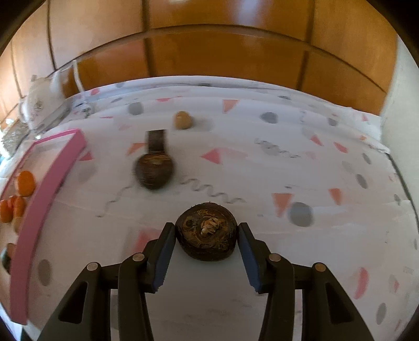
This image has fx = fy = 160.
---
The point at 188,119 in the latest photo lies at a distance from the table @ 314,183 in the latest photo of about 19 cm.
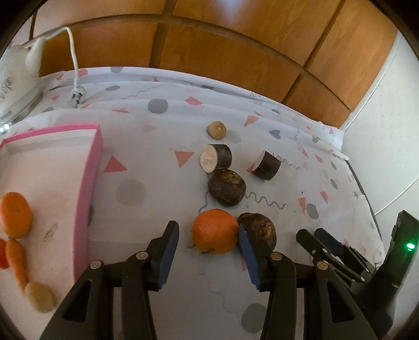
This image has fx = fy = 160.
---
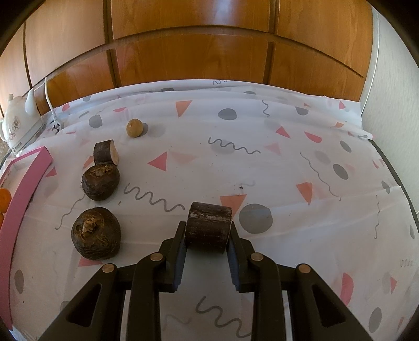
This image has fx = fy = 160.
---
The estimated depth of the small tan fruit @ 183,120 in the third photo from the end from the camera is 21 cm.
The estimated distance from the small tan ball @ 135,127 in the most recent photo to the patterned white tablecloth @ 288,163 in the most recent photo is 21 cm.
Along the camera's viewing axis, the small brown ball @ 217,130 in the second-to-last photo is 22 cm out.
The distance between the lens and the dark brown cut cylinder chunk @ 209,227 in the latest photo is 10 cm.
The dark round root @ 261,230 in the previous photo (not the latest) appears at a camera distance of 14 cm.
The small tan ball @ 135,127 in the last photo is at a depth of 20 cm.
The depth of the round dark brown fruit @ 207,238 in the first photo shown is 10 cm.
